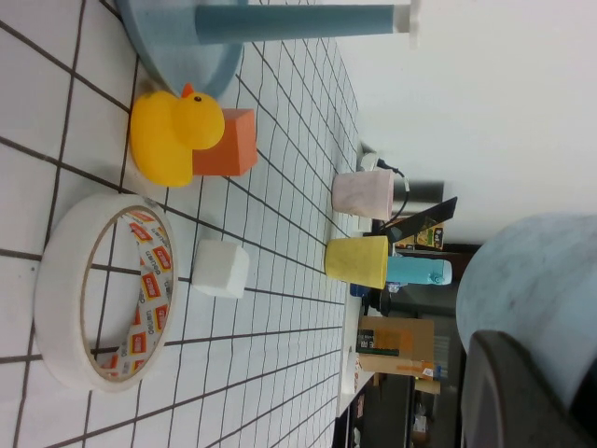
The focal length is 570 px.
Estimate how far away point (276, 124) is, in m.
0.556
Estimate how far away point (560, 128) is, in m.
1.094
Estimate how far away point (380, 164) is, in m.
1.353
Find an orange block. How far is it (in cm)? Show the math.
Pixel: (233, 156)
Edge pixels: (225, 109), (225, 175)
Size in pixels = 175 - 109 = 66 px
Physical size ≈ 4.2 cm
Depth = focal length × physical size / size in pixels = 570 × 4.2 / 66 = 36.3 cm
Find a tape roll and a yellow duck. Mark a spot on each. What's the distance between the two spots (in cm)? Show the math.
Tape roll: pixel (67, 260), depth ≈ 23.5 cm
Yellow duck: pixel (171, 126), depth ≈ 29.4 cm
Difference across the image ≈ 7.2 cm
Depth difference = 29.4 - 23.5 = 5.9 cm
Straight-line distance = √(difference across the image² + depth difference²) = √(7.2² + 5.9²) = 9.3 cm
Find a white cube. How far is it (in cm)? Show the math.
Pixel: (220, 271)
Edge pixels: (217, 296), (224, 241)
Size in pixels = √((224 - 217)² + (296 - 241)²) = 55 px
Physical size ≈ 3.7 cm
Depth = focal length × physical size / size in pixels = 570 × 3.7 / 55 = 38.3 cm
